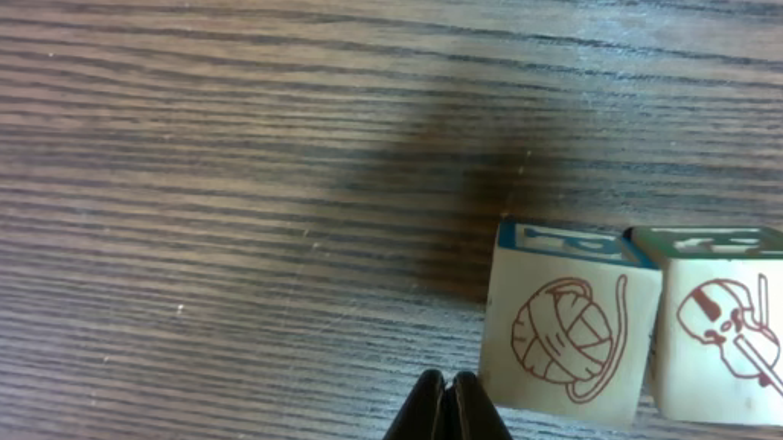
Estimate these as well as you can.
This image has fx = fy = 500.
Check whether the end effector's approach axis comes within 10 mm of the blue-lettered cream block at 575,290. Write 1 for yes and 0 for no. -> 0
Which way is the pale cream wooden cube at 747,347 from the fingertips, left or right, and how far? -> Right by 2.0 in
